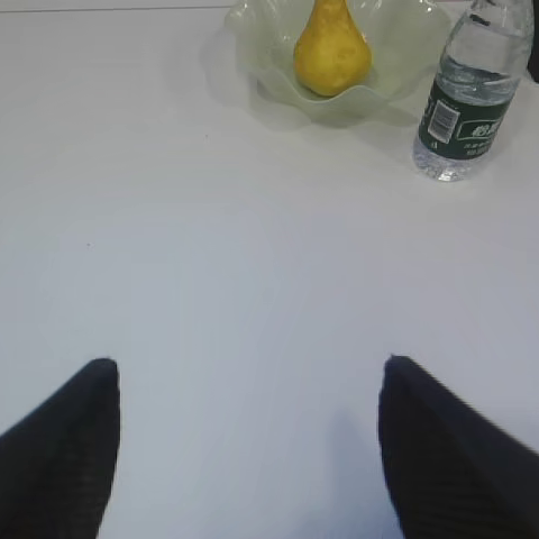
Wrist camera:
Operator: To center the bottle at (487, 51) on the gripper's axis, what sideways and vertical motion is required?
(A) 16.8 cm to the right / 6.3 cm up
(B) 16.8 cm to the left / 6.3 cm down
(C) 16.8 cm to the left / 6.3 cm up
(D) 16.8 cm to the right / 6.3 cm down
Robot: A
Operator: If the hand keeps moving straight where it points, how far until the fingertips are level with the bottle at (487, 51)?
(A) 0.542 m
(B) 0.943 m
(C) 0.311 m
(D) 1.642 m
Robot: C
